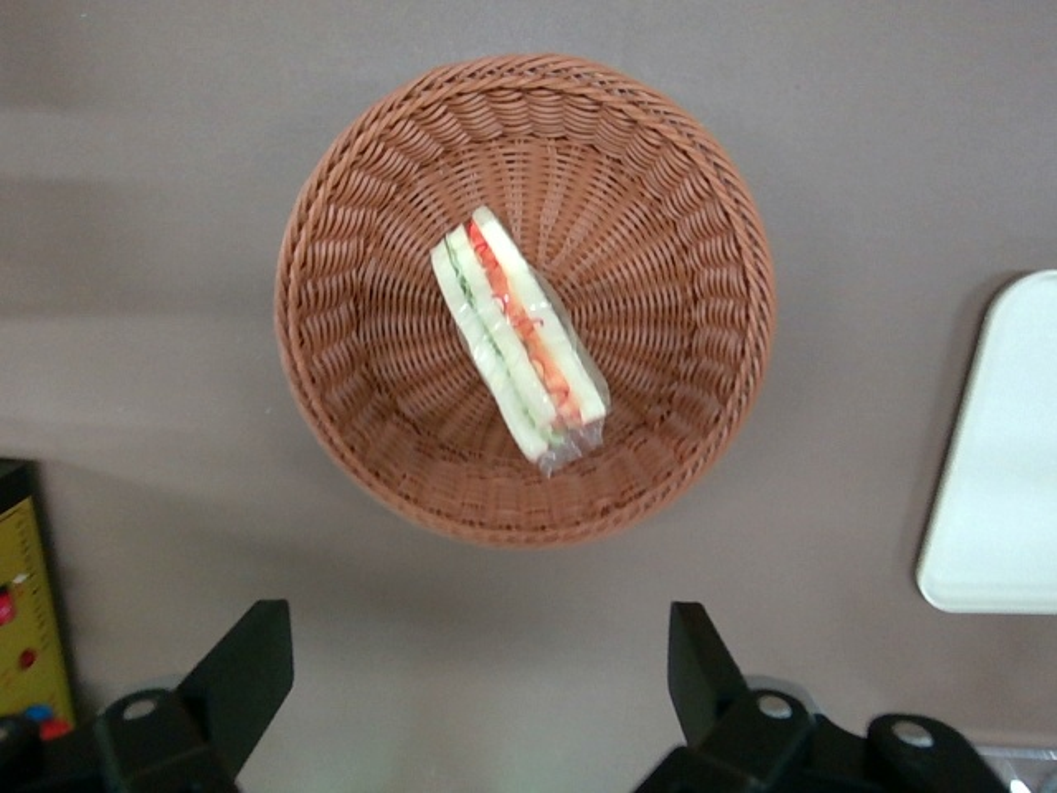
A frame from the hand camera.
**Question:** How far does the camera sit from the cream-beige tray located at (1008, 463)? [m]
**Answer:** 0.468 m.

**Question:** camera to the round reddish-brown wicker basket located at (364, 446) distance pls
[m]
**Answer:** 0.416 m.

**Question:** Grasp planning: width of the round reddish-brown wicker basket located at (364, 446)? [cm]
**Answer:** 28.8 cm.

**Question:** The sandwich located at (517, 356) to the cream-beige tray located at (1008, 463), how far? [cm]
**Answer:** 38.7 cm.

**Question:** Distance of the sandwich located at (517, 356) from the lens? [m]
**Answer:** 0.336 m.

